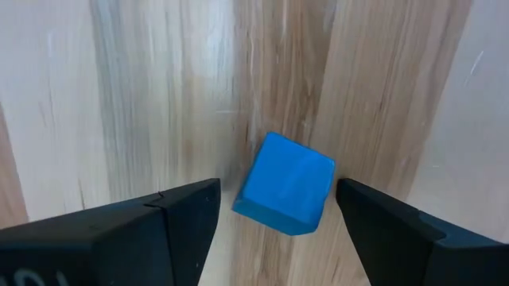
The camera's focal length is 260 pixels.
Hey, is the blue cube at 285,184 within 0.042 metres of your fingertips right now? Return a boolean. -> True
